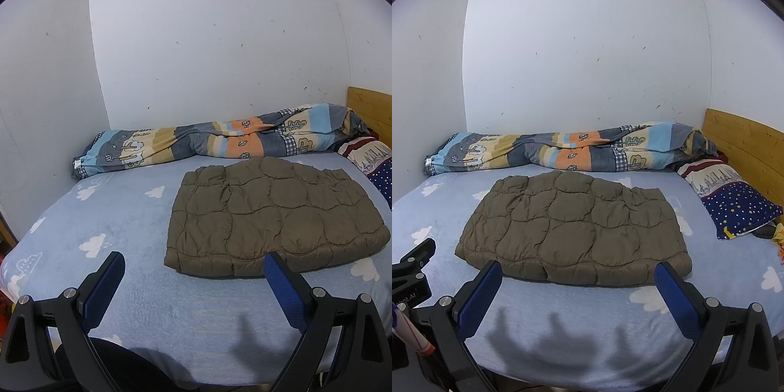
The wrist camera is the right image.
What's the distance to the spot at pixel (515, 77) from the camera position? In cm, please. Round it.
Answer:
about 108 cm
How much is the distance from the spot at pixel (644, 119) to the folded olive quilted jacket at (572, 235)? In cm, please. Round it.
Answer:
about 117 cm
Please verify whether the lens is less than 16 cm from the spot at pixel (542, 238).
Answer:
no
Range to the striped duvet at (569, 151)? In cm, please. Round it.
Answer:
about 90 cm
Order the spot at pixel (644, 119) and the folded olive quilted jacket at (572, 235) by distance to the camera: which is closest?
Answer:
the folded olive quilted jacket at (572, 235)
